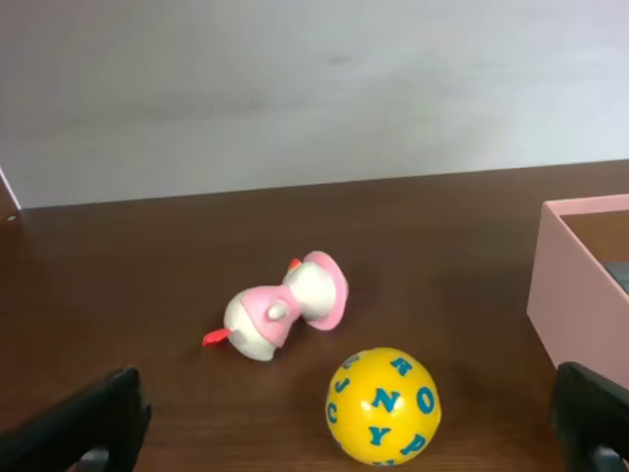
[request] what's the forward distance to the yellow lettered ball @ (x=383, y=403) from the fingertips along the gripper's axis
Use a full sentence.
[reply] Measured along the approach axis, the fingertips are short of the yellow lettered ball @ (x=383, y=403) by 94mm.
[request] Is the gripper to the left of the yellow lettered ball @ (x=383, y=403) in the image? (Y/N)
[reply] Y
